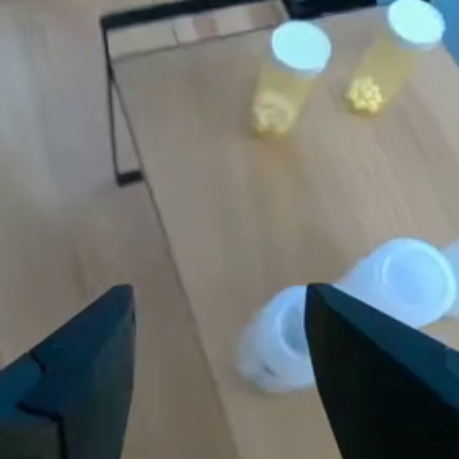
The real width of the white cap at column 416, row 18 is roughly 2.7 centimetres.
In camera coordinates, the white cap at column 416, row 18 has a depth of 24.0 centimetres.
